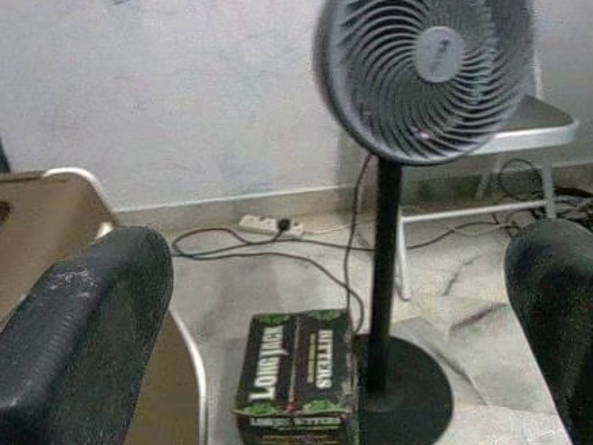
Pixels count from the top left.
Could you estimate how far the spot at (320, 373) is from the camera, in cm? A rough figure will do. 91 cm
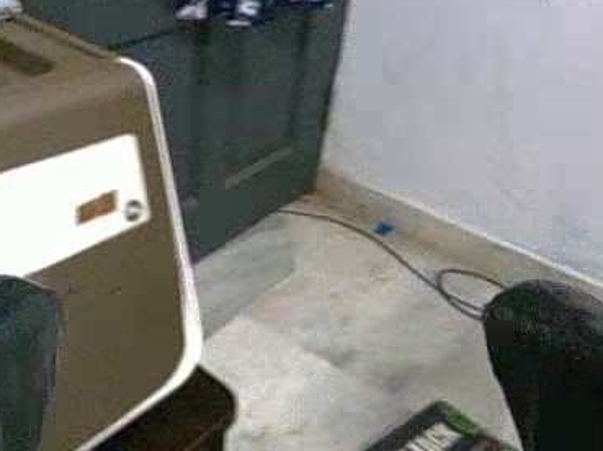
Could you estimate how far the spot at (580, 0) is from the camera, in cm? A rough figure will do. 121 cm
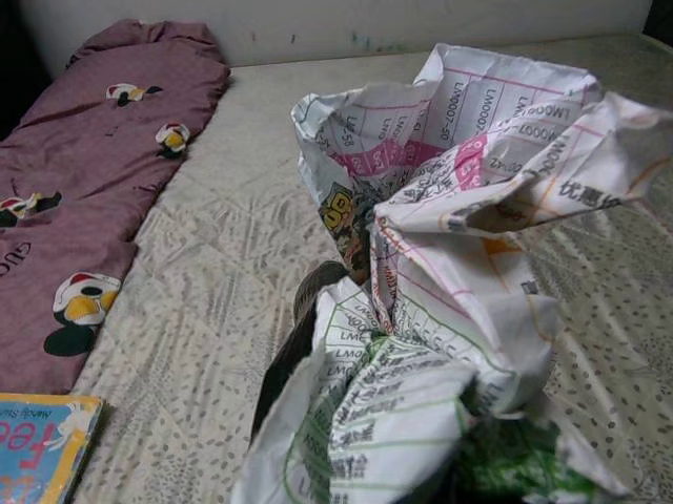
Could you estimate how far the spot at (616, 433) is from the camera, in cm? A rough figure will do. 42 cm
